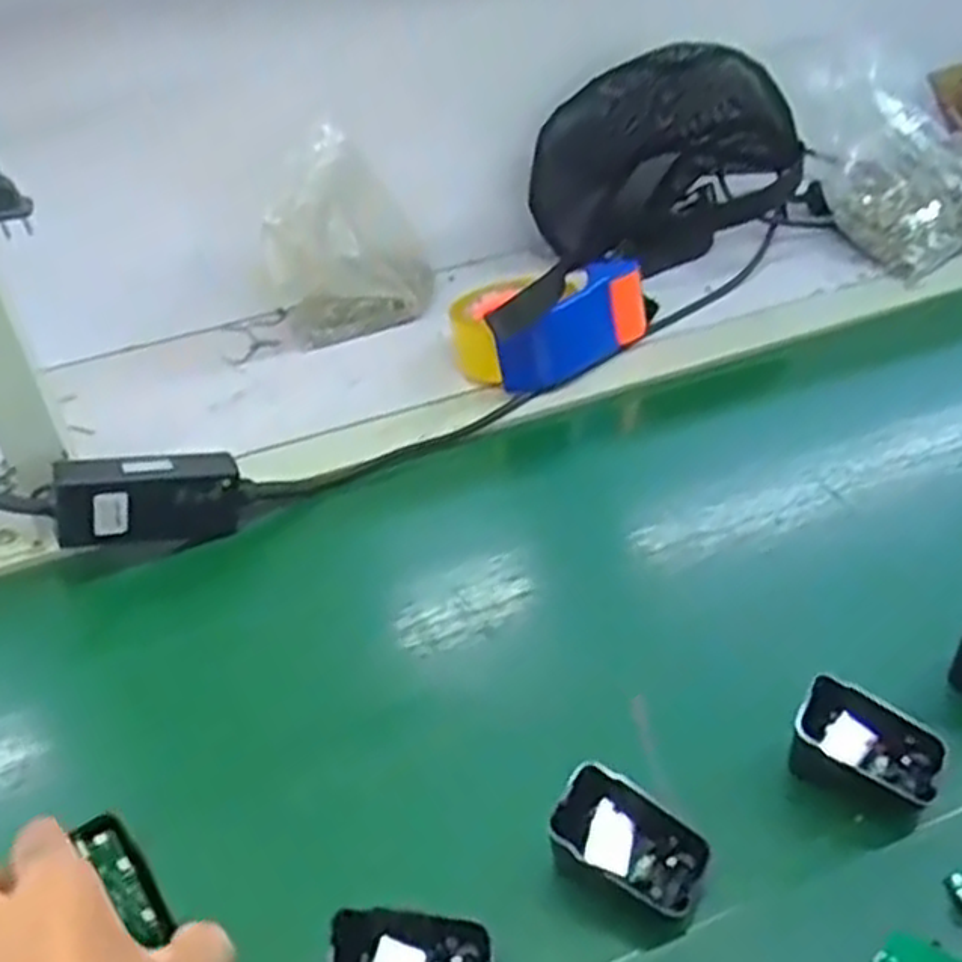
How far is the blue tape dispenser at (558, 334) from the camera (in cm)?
79.9
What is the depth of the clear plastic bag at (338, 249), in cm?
85.7
